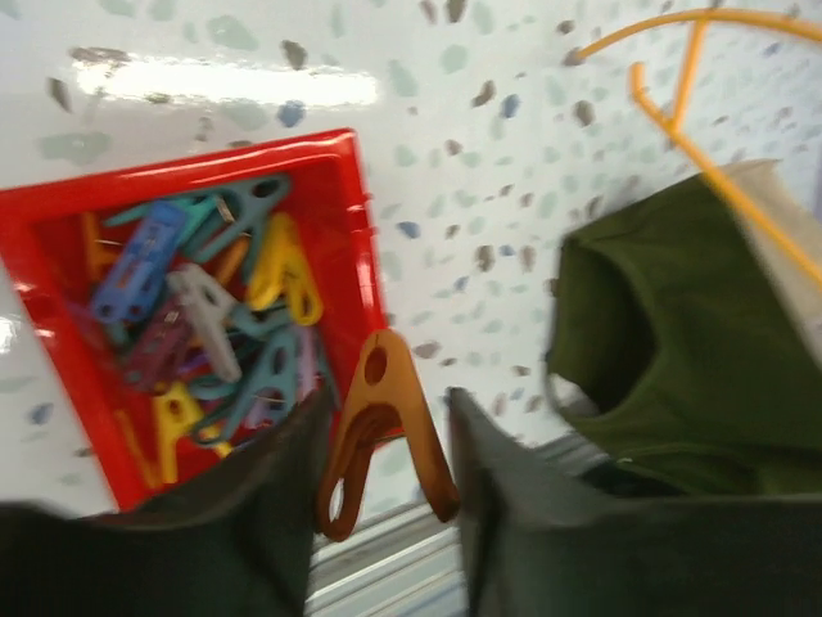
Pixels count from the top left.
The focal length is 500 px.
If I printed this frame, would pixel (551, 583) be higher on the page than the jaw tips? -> no
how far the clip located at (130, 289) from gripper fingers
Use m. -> 0.126 m
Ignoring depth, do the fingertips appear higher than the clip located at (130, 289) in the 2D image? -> no
